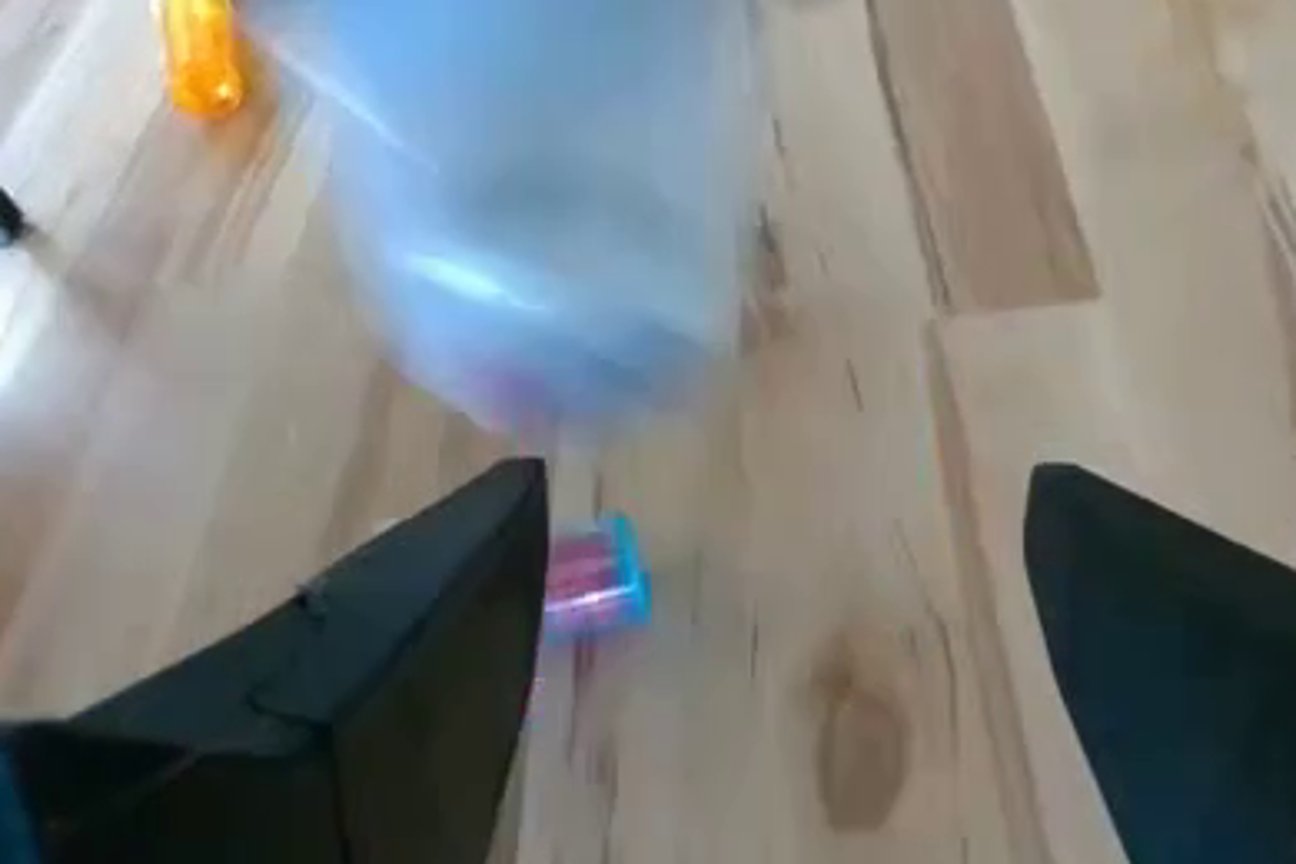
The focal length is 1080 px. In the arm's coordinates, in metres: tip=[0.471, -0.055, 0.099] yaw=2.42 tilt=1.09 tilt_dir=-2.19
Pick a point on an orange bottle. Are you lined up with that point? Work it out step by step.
Orange bottle: at (197, 24)
Going straight down, the gripper lands at: (888, 852)
Offset right in the picture ≈ -0.213 m
Offset up in the picture ≈ 0.276 m
Picture right, in the arm's axes = (cos(yaw), sin(yaw)) = (cos(2.42), sin(2.42)) = (-0.751, 0.661)
Picture up, in the arm's axes = (-sin(yaw), cos(yaw)) = (-0.661, -0.751)
Move = offset right × picture right + offset up × picture up = -0.213 × (-0.751, 0.661) + 0.276 × (-0.661, -0.751) = (-0.022, -0.348) m
New position = tip + move = (0.471, -0.055) + (-0.022, -0.348) = (0.449, -0.403) m
Distance to move = √((-0.022)² + (-0.348)²) = 0.349 m
Lined up (within 0.02 m)? 0.349 ≥ 0.02, so no
